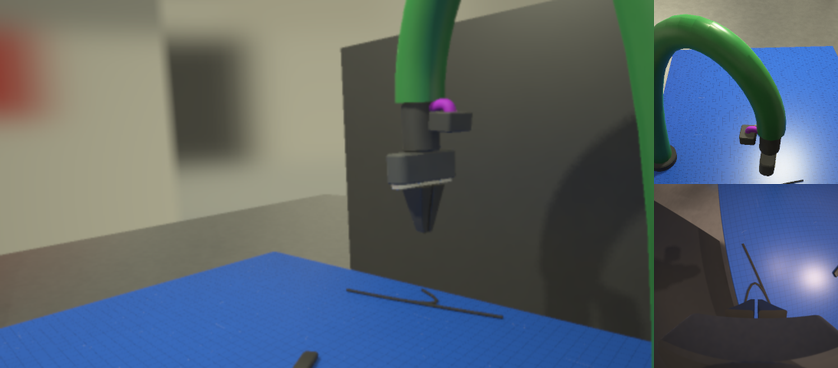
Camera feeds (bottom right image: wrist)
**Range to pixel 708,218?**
That's 93.3 cm.

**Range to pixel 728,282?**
That's 96.5 cm.

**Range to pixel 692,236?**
That's 48.0 cm.

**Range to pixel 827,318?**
That's 21.4 cm.

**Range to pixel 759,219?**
That's 21.4 cm.

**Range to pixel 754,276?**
That's 22.6 cm.

